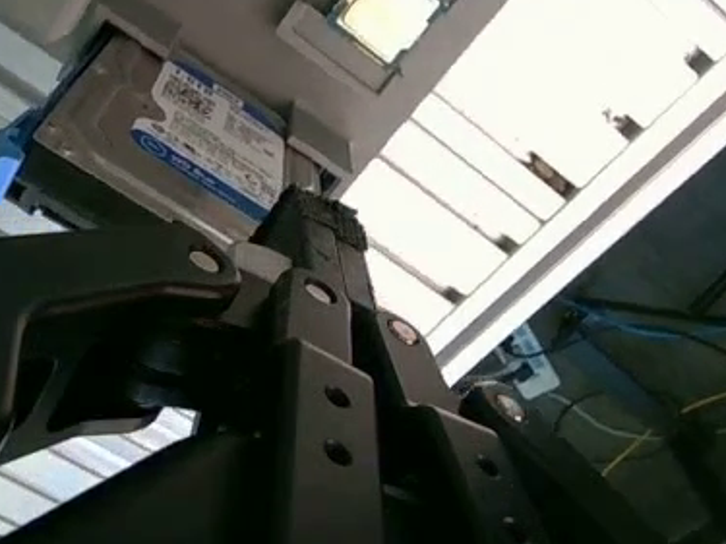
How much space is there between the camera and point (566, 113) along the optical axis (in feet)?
1.23

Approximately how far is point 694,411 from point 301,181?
145.4 centimetres

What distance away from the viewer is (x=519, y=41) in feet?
1.17

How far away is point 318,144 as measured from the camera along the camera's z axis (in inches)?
13.12

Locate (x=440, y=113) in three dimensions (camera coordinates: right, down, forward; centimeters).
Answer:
(3.6, -7.5, 37.0)

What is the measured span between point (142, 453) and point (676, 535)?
163.6 centimetres

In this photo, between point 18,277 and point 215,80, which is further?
point 215,80

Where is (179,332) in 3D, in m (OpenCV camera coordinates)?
(-0.026, 0.009, 0.108)

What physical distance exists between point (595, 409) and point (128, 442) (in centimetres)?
126.2

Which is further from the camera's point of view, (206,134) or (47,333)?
(206,134)

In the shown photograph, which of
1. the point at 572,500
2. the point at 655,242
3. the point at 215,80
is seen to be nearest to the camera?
the point at 572,500

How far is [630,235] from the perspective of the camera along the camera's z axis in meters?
1.37

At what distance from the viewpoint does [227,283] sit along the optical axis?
112 mm

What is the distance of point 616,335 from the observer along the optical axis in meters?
1.45

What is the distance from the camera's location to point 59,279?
0.303 feet

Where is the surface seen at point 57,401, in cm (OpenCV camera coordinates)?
(-4.1, 1.7, 9.9)

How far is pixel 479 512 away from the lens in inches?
3.52

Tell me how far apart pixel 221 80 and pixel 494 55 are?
124 mm

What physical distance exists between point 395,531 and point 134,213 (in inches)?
5.90

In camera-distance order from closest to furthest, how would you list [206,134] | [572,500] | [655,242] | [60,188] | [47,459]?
[572,500], [60,188], [206,134], [47,459], [655,242]

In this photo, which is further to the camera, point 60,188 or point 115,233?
point 60,188

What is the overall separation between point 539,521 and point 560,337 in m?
1.39

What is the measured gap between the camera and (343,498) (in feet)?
0.26
